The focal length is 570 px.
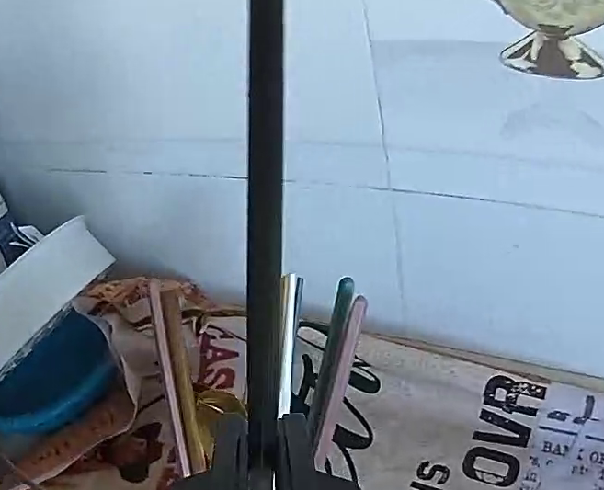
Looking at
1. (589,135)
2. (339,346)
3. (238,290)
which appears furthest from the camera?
(238,290)

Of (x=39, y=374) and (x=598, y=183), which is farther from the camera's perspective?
(x=39, y=374)

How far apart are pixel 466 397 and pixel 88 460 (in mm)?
309

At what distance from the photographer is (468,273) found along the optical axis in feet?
1.18

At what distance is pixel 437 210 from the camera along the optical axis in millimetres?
343

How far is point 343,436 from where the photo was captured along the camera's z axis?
1.341 ft

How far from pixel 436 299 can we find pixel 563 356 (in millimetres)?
100

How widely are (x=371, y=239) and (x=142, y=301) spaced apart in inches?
7.81

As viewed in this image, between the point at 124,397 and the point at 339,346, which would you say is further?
the point at 124,397

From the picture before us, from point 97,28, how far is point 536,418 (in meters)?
0.42

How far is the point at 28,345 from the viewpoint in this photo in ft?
1.22

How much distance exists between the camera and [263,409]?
10.7cm

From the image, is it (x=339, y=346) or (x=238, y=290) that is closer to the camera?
(x=339, y=346)

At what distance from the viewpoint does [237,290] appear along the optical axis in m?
0.47

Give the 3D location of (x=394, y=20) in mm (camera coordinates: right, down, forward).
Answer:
(50, -119, 282)

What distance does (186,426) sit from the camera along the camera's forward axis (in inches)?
10.46

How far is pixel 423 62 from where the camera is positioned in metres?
0.29

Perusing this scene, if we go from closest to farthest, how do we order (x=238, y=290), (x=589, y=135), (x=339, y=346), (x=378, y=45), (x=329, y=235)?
1. (x=339, y=346)
2. (x=589, y=135)
3. (x=378, y=45)
4. (x=329, y=235)
5. (x=238, y=290)

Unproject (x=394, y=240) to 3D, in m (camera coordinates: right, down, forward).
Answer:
(0.061, -0.003, 0.372)

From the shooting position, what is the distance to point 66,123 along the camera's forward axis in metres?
0.44

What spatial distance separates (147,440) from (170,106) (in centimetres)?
26.6

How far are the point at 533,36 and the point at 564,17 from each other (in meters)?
0.02

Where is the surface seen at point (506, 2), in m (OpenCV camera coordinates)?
(0.102, -0.120, 0.249)
